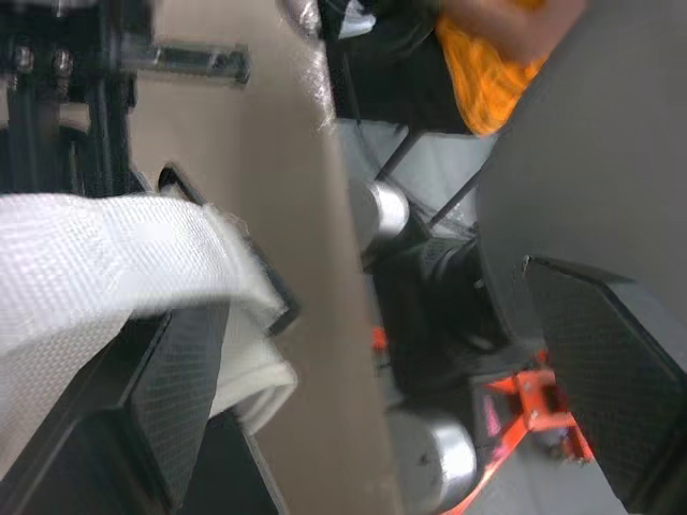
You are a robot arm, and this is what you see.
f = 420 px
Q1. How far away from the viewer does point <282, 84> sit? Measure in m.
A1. 0.272 m.

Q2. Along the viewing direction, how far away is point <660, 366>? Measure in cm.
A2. 6.1 cm.

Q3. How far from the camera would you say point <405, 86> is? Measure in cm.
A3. 86.9 cm.

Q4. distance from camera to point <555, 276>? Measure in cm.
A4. 8.8 cm.

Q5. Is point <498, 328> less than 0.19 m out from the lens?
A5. No.

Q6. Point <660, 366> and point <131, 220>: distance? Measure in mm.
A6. 90 mm.

